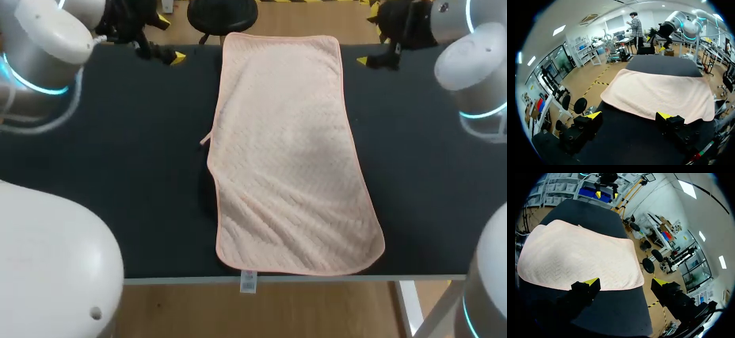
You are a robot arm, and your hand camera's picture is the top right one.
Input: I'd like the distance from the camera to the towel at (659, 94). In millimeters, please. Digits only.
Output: 355
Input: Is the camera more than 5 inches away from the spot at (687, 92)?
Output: Yep.
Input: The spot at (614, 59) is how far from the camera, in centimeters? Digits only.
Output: 237.0
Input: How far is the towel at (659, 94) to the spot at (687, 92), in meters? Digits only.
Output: 0.179
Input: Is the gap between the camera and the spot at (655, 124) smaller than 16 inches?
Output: Yep.
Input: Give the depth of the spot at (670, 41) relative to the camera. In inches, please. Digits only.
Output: 11.9
